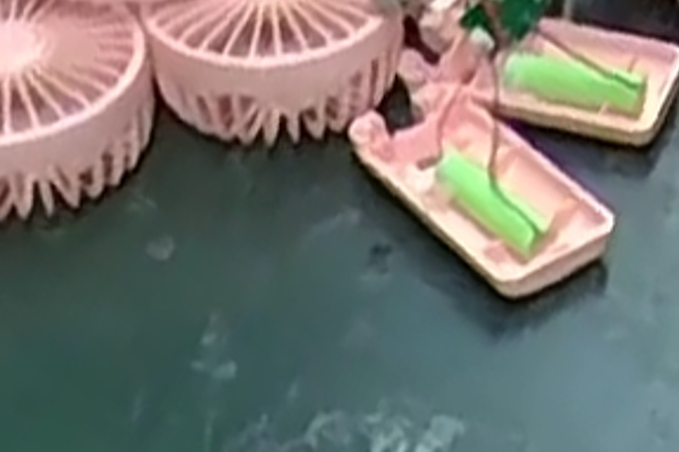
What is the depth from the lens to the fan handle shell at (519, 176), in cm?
53.3
